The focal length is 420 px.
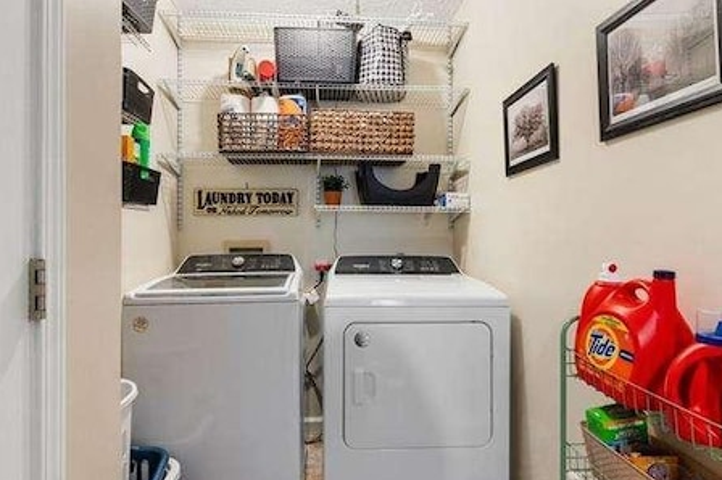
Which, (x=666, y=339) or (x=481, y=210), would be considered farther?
(x=481, y=210)

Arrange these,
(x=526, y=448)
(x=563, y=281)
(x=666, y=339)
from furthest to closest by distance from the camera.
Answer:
(x=526, y=448), (x=563, y=281), (x=666, y=339)

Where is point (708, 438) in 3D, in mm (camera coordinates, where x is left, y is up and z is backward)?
(-622, -357, -787)

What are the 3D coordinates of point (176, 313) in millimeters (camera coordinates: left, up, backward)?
(763, -301, -1698)

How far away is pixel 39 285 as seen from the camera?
2.27 ft

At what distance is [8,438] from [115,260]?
46 centimetres

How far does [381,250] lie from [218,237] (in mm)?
1045

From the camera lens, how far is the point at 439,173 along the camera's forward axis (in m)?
2.57

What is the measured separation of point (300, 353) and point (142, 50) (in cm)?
166

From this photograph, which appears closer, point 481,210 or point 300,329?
point 300,329

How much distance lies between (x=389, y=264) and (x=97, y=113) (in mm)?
1754

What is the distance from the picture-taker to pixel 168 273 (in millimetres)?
2424

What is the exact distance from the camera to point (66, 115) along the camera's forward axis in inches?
29.8

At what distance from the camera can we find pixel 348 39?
2.29 meters

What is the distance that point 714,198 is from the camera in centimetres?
94

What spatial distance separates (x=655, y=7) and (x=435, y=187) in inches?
59.6

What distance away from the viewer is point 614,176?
1.25 m

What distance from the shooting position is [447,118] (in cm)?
279

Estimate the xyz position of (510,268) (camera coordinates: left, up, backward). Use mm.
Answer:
(-675, -127, -1949)

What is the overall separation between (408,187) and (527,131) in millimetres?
1066

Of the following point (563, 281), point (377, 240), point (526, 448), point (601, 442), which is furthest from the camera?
point (377, 240)

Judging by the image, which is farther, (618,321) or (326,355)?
(326,355)

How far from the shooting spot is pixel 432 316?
1.76m
